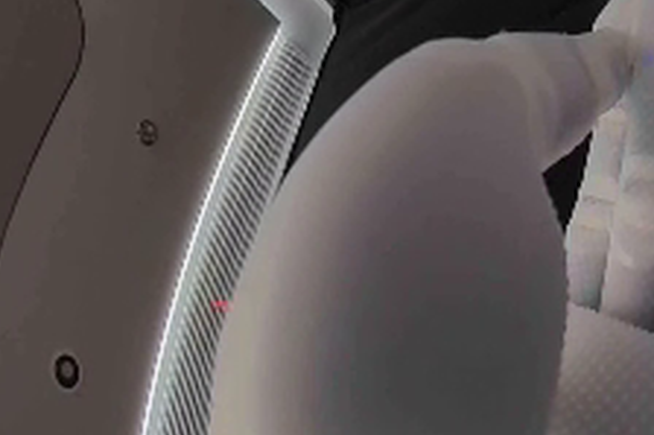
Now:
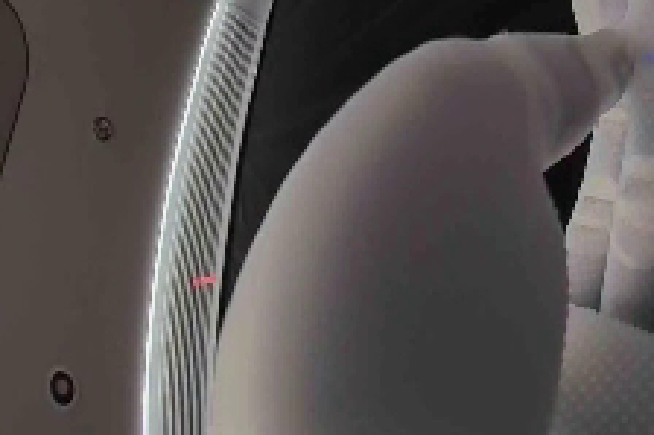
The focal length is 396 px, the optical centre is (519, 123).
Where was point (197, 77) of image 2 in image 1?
[246, 104]
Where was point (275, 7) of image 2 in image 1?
[331, 51]
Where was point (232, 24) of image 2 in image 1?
[287, 59]
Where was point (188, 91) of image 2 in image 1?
[236, 115]
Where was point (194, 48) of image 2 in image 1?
[247, 74]
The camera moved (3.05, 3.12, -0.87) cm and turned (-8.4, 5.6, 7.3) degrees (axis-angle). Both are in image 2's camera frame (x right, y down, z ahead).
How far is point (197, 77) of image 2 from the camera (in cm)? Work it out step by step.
In image 1: (246, 104)
Lens distortion: too large to triangulate
Depth by eye ≈ 109.5 cm
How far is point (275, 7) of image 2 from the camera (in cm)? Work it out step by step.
In image 1: (331, 51)
Lens distortion: too large to triangulate
Depth by eye ≈ 139.4 cm
